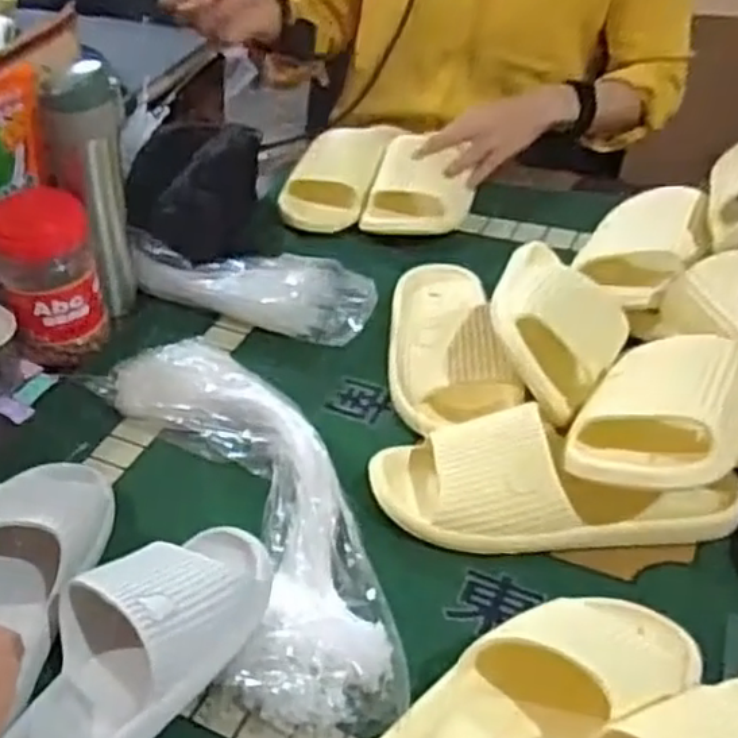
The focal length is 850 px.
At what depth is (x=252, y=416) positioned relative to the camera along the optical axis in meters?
0.678

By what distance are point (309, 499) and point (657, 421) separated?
0.232 metres

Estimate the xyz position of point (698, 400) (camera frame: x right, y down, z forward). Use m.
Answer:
(0.206, 0.030, 0.628)

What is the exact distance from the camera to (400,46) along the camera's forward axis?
3.751 feet

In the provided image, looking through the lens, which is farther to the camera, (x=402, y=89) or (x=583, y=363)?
(x=402, y=89)

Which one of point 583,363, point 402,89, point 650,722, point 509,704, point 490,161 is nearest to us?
point 650,722

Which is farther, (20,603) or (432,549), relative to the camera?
(432,549)

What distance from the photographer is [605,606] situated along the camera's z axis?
57.8cm

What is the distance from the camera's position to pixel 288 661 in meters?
0.492

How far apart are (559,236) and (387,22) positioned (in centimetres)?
37.1

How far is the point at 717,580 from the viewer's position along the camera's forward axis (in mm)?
620

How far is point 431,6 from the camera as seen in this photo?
1115 millimetres

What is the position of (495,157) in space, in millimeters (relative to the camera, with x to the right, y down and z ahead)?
(119, -211, 1029)

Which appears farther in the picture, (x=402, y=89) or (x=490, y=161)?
(x=402, y=89)

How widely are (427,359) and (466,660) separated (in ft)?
0.932

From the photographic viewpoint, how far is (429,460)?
0.669m

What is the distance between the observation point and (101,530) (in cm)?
59.9

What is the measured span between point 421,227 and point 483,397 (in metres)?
0.291

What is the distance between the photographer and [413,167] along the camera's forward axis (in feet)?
3.216

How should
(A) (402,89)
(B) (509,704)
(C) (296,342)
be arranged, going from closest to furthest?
(B) (509,704), (C) (296,342), (A) (402,89)

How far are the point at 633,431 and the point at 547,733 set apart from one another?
21.9 centimetres

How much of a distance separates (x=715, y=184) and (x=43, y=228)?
548 millimetres

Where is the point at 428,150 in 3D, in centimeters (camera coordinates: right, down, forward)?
(4.8, -21.5, 99.2)
